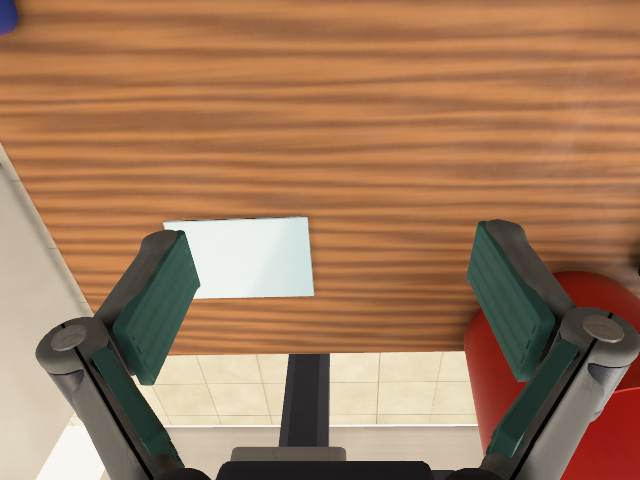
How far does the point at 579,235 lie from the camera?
0.479 metres

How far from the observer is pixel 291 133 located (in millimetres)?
415

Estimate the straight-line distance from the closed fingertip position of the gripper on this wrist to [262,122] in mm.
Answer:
308

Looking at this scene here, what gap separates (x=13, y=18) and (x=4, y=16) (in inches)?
0.46

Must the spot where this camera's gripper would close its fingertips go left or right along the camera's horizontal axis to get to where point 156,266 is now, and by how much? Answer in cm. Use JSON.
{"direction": "left", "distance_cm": 5.2}

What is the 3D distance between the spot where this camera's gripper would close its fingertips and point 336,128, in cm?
30.1

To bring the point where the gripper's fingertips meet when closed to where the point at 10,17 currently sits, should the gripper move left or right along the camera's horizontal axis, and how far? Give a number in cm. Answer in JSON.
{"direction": "left", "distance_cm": 27.9}

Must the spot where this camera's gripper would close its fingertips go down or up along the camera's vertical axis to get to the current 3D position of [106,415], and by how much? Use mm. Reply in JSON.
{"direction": "down", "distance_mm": 32}

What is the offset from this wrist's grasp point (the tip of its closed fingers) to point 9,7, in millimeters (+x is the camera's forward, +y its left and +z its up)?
(208, 278, 210)

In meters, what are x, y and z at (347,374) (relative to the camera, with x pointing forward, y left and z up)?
(1.976, -0.139, -0.682)

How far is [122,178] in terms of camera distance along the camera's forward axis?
17.77 inches

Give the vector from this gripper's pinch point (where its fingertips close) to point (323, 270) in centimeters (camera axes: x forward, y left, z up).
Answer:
(38.6, -0.1, -3.6)

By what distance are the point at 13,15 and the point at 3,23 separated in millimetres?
14

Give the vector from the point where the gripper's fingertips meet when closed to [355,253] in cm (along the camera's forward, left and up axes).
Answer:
(36.8, -4.2, -1.3)

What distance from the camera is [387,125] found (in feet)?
1.337

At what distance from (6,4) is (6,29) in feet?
0.068

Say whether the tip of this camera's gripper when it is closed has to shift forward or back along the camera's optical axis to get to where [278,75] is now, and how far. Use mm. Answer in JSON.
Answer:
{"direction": "forward", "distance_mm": 246}

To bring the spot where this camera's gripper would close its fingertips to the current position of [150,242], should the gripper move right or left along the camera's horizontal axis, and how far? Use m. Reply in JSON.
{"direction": "left", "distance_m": 0.057}

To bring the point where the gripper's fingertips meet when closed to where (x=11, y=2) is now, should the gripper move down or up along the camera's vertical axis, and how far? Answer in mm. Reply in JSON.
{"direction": "up", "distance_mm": 216}

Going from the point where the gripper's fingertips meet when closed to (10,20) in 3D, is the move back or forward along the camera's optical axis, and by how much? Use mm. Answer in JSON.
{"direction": "forward", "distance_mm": 213}
